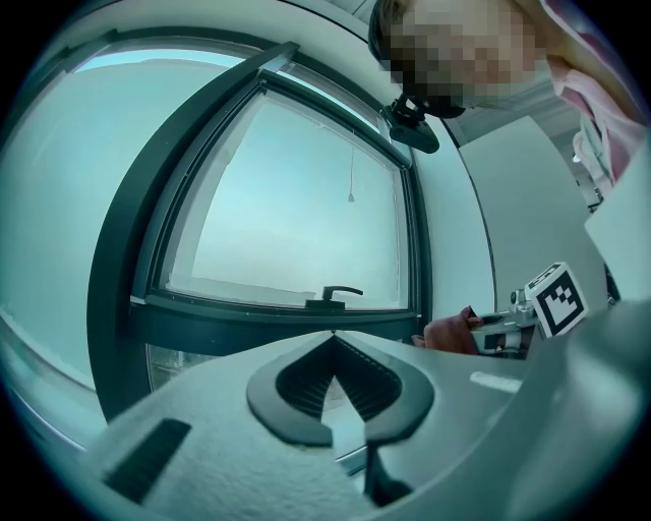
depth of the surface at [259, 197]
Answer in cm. The camera is 38.5 cm from the surface at [259, 197].
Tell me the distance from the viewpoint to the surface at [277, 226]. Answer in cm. Looks like 40.0 cm.
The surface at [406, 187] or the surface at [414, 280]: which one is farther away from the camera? Looks like the surface at [406, 187].
